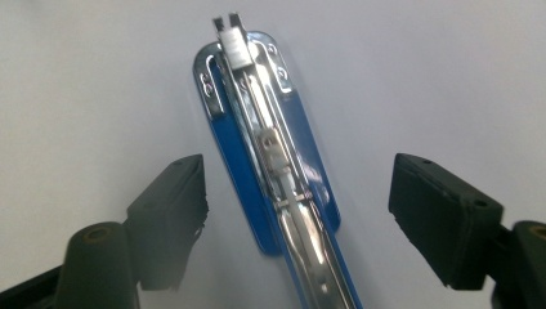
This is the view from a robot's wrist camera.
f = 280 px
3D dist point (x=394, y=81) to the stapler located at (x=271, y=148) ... 9.9 cm
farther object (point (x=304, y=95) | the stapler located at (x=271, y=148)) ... point (x=304, y=95)
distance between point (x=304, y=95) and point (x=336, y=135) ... 3.3 cm
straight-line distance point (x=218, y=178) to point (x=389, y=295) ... 11.5 cm
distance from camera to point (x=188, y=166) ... 8.8 cm
